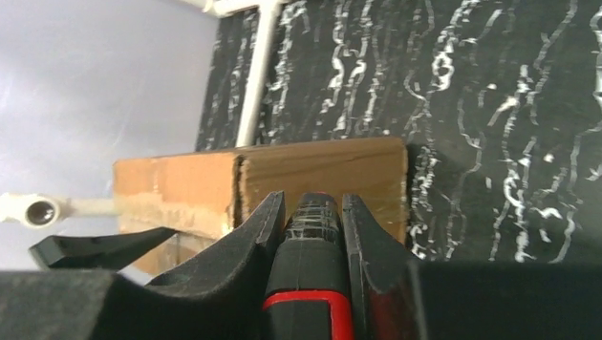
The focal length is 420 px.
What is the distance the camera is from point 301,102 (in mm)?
623

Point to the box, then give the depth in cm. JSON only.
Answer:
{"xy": [332, 172], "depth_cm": 37.5}

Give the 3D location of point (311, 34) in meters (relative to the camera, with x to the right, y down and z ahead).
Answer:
(0.017, -0.205, 0.621)

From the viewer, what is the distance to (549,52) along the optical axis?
13.85 inches

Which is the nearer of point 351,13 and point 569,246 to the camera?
point 569,246

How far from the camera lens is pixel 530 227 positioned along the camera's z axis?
353mm

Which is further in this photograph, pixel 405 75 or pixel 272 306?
pixel 405 75

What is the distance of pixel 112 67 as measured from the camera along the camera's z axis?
0.811m

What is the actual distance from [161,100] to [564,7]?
0.747 m

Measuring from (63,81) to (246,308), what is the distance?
82.3 cm

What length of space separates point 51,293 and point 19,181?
867 millimetres

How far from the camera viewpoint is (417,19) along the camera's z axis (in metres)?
0.471

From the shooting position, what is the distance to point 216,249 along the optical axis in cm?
9.6

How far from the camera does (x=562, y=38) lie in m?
0.345

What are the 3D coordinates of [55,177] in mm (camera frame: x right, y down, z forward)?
(-447, 12, 794)

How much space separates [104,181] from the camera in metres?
0.845

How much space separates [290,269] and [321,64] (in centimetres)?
53.3

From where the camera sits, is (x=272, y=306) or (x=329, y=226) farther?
(x=329, y=226)
